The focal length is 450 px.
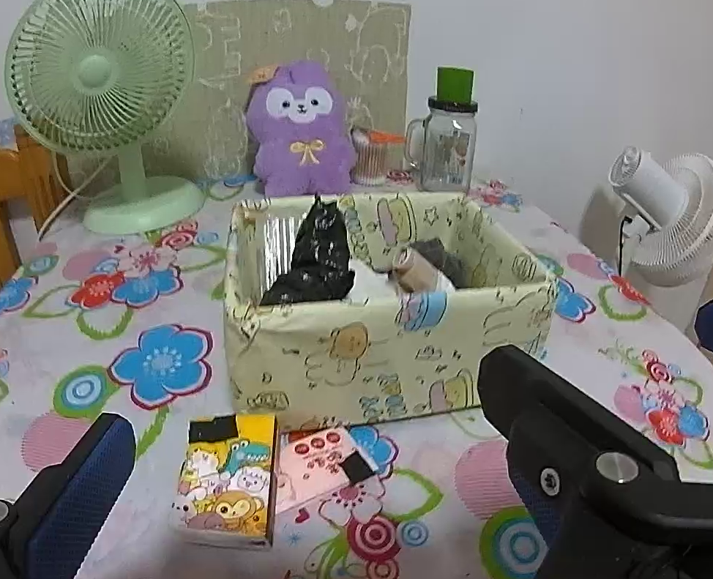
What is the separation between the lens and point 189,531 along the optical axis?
18.4 centimetres

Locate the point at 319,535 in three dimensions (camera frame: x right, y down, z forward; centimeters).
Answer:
(-1.8, 13.1, 21.5)

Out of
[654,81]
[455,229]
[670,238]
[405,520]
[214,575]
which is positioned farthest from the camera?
[654,81]

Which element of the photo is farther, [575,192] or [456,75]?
[575,192]

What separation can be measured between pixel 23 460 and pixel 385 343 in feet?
0.823

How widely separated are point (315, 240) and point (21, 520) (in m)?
0.241

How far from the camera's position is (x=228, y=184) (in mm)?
657

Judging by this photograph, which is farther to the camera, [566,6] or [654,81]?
[654,81]

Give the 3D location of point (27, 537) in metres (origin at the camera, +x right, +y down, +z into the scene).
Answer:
(-0.059, 0.046, 0.056)

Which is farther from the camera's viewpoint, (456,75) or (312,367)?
(456,75)

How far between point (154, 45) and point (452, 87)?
385mm

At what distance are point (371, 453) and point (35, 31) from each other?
0.502 metres

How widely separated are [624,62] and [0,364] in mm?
1104

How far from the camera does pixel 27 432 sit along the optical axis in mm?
243

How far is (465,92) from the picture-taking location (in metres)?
0.565

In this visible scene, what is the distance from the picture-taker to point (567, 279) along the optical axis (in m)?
0.457

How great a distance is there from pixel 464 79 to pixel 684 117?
727mm

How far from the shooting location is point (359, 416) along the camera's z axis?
270mm

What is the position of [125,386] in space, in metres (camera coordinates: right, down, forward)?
(-0.169, 0.072, 0.295)

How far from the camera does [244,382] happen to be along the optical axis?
234 millimetres

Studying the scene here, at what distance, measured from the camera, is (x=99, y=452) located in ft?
0.286

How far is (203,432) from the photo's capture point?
0.231m

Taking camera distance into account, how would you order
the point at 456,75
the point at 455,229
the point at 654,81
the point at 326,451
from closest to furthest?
the point at 326,451 < the point at 455,229 < the point at 456,75 < the point at 654,81
